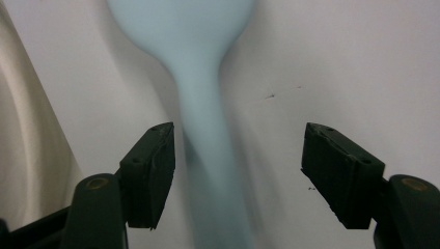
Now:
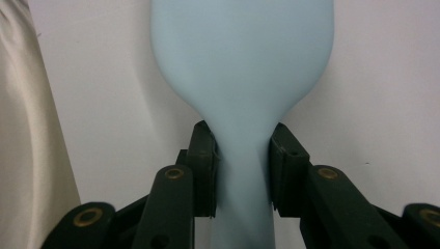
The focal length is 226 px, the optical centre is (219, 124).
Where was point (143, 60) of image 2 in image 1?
[106, 16]
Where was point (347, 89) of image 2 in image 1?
[281, 30]
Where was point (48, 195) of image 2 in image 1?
[37, 141]
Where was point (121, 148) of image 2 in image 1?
[96, 93]
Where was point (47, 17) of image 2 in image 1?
out of view
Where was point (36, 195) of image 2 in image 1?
[27, 143]
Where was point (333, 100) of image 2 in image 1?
[270, 39]
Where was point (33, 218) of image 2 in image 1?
[28, 162]
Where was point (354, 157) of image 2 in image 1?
[287, 84]
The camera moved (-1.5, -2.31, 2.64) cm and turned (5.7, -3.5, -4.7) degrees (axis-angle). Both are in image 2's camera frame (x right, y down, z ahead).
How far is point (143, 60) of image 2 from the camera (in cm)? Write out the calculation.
Match in image 1: (106, 16)
Lens distortion: small
Without the rotation = (106, 16) rotated by (-5.7, 3.5, 4.7) degrees = (135, 37)
Shift in y = 37 - 60 = -23 px
Pixels from centre = 37 - 124 = -87 px
Depth = (focal length * move down - pixels from centre * move ahead) / shift = (226 * (-2.31) - (-87) * 2.64) / (-23) = (-522.06 - (-229.68)) / (-23) = -292.38 / (-23) = 12.7 cm
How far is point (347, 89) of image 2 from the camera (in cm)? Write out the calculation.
Match in image 1: (281, 30)
Lens distortion: small
Without the rotation = (281, 30) rotated by (-5.7, 3.5, 4.7) degrees = (300, 60)
Shift in x = 300 - 347 = -47 px
Pixels from centre = 300 - 219 = 81 px
Depth = (focal length * move right - pixels from centre * move ahead) / shift = (226 * (-1.5) - 81 * 2.64) / (-47) = (-339 - 213.84) / (-47) = -552.84 / (-47) = 11.8 cm
